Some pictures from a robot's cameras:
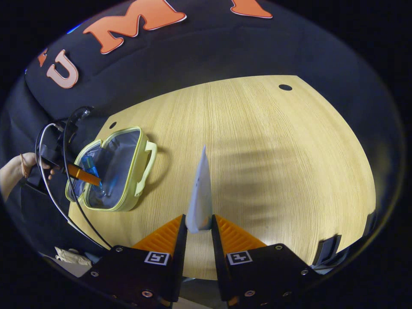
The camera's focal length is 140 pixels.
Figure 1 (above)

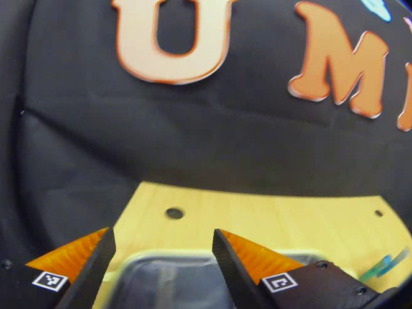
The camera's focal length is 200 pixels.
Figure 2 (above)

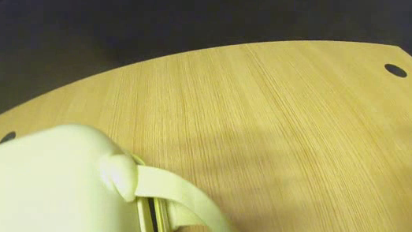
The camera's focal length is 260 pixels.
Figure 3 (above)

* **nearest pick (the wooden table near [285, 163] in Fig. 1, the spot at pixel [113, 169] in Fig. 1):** The wooden table near [285, 163] in Fig. 1.
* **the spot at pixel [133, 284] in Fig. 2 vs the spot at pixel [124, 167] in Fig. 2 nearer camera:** The spot at pixel [133, 284] in Fig. 2.
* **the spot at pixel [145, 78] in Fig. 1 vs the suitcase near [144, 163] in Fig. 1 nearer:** The suitcase near [144, 163] in Fig. 1.
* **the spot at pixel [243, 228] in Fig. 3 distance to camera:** 229 millimetres.
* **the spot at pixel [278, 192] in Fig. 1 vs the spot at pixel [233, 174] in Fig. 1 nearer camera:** The spot at pixel [278, 192] in Fig. 1.
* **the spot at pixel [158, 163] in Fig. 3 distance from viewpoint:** 320 millimetres.
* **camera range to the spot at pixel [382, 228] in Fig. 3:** 199 millimetres.
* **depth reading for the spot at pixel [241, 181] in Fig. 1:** 286 millimetres.
